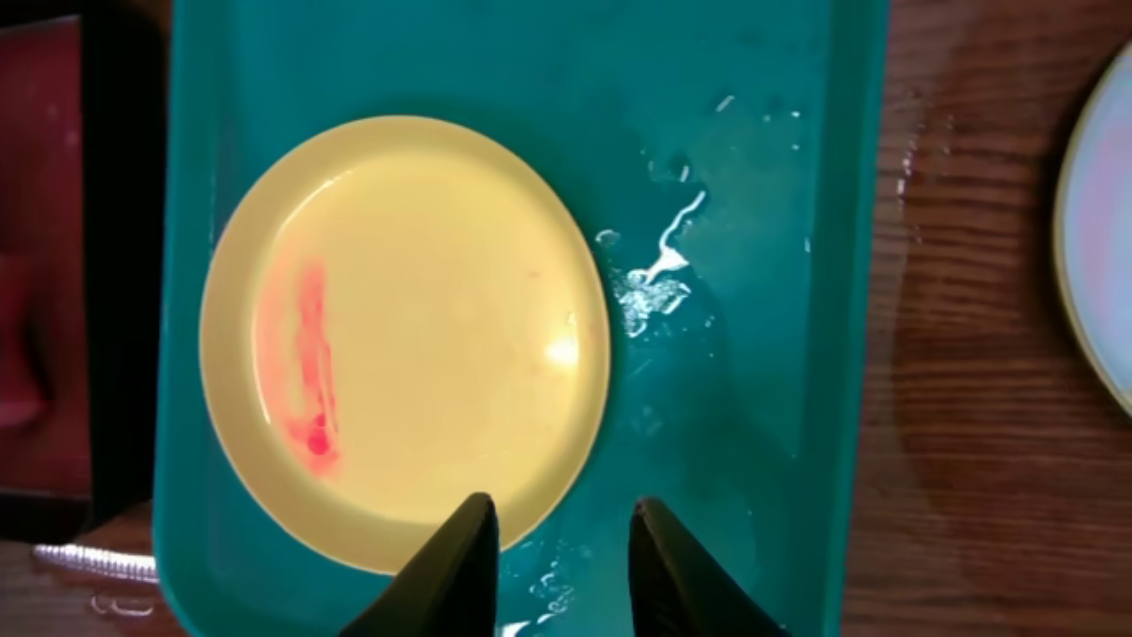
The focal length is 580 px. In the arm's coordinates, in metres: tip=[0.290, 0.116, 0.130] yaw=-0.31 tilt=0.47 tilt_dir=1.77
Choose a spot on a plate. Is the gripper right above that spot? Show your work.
Plate: pixel (407, 337)
Going straight down, the gripper lands at: (644, 399)
Error right in the image: about -0.102 m
Error up in the image: about 0.022 m
Image right, in the arm's axes = (cos(yaw), sin(yaw)) = (cos(-0.31), sin(-0.31)) = (0.952, -0.305)
Image up, in the arm's axes = (-sin(yaw), cos(yaw)) = (0.305, 0.952)
Move = error right * image right + error up * image up = -0.102 * (0.952, -0.305) + 0.022 * (0.305, 0.952) = (-0.090, 0.052) m
Target = tip + move = (0.290, 0.116) + (-0.090, 0.052) = (0.200, 0.168) m
Distance to move = sqrt((-0.090)^2 + 0.052^2) = 0.104 m
Lined up (within 0.02 m)? 0.104 >= 0.02, so no
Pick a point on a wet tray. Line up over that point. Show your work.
Wet tray: pixel (743, 177)
Going straight down, the gripper lands at: (644, 399)
Error right in the image: about 0.037 m
Error up in the image: about 0.084 m
Image right, in the arm's axes = (cos(yaw), sin(yaw)) = (cos(-0.31), sin(-0.31)) = (0.952, -0.305)
Image up, in the arm's axes = (-sin(yaw), cos(yaw)) = (0.305, 0.952)
Move = error right * image right + error up * image up = 0.037 * (0.952, -0.305) + 0.084 * (0.305, 0.952) = (0.061, 0.069) m
Target = tip + move = (0.290, 0.116) + (0.061, 0.069) = (0.351, 0.185) m
Distance to move = sqrt(0.061^2 + 0.069^2) = 0.092 m
Lined up to begin with (within 0.02 m)? 0.092 >= 0.02, so no
